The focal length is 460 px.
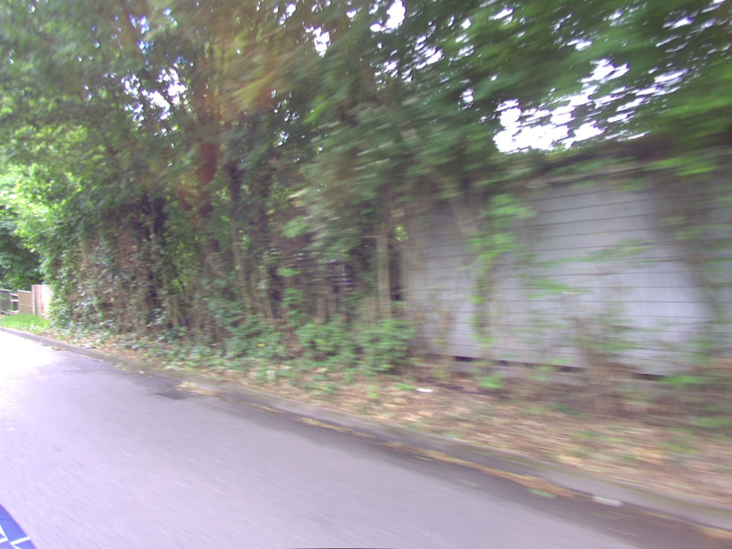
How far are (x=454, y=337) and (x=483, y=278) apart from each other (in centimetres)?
94

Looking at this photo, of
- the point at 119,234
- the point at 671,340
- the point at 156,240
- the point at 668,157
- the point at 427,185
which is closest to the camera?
the point at 668,157

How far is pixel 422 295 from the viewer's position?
5.00 metres

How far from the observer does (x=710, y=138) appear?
336cm

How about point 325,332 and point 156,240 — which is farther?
point 156,240

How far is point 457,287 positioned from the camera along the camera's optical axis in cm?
553

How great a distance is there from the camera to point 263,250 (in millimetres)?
6756

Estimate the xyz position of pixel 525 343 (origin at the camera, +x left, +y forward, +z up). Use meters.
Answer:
(-1.72, 5.02, -0.72)

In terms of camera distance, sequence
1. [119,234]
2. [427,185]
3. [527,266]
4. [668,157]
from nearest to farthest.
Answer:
[668,157], [527,266], [427,185], [119,234]

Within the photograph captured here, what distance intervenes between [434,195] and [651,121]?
6.13 ft

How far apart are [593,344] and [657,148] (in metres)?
1.76

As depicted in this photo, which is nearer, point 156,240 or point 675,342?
point 675,342

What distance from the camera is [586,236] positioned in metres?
4.71

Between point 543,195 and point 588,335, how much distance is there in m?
1.37

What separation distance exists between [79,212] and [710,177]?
1155cm

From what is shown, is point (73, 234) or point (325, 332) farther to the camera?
point (73, 234)

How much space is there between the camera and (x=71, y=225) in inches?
427

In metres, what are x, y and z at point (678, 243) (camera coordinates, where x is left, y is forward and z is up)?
(-2.26, 3.43, 0.22)

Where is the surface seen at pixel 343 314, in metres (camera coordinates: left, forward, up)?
(0.31, 6.16, -0.53)

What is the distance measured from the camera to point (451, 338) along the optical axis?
219 inches

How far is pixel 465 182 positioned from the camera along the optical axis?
433 cm

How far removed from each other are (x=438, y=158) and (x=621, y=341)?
2075 mm

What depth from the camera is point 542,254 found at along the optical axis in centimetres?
416
